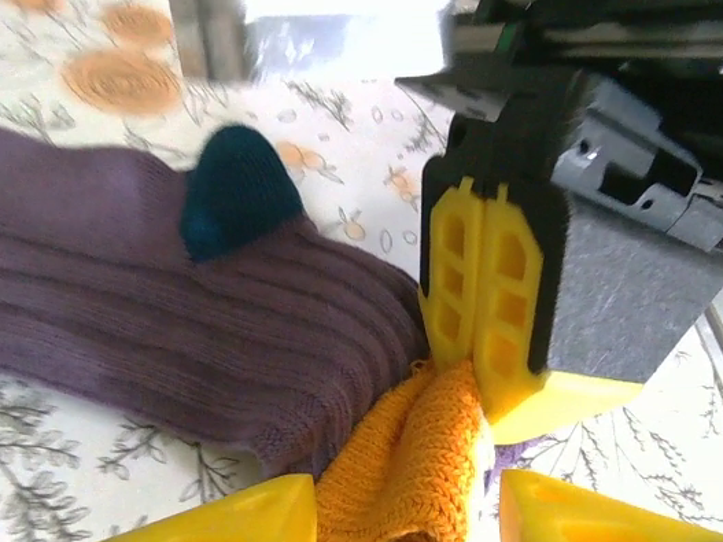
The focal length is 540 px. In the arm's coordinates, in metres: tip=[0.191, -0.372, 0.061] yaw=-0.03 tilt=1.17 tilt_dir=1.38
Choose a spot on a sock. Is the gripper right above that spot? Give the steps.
Sock: at (399, 497)
Where the gripper would land: (376, 524)
Gap right in the picture ≈ 0.004 m
Gap up in the picture ≈ 0.005 m
Picture right, in the arm's axes = (cos(yaw), sin(yaw)) = (cos(-0.03), sin(-0.03)) = (1.000, -0.030)
Picture up, in the arm's axes = (-sin(yaw), cos(yaw)) = (0.030, 1.000)
Move = gap right * picture right + gap up * picture up = 0.004 * (1.000, -0.030) + 0.005 * (0.030, 1.000) = (0.004, 0.005) m
New position = tip + move = (0.191, -0.372) + (0.004, 0.005) = (0.195, -0.367) m
Length of the move = sqrt(0.004^2 + 0.005^2) = 0.006 m
Lined up (within 0.02 m)? 0.006 < 0.02, so yes
